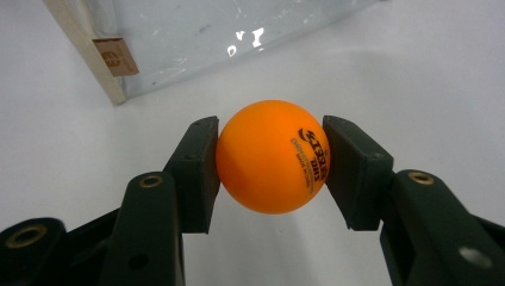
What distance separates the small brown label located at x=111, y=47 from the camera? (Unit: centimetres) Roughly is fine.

About 16 centimetres.

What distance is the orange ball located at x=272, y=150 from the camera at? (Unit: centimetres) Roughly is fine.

About 9 centimetres from the camera.

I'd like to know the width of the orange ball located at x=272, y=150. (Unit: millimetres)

40 millimetres wide.

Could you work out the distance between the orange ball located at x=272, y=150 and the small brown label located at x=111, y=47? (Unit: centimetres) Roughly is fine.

I get 13 centimetres.

